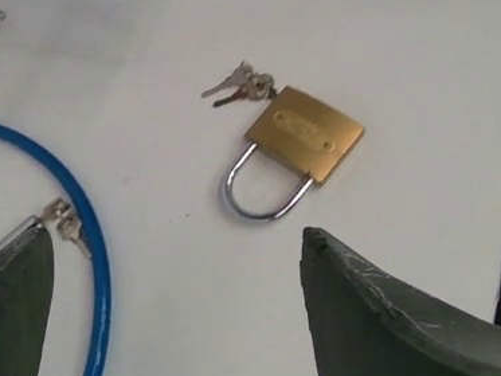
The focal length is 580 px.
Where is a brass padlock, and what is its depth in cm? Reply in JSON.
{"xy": [304, 134], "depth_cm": 39.6}
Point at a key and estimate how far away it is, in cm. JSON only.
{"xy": [241, 74], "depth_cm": 45.0}
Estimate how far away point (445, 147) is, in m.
0.38
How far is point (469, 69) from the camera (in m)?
0.40
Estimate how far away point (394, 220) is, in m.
0.37
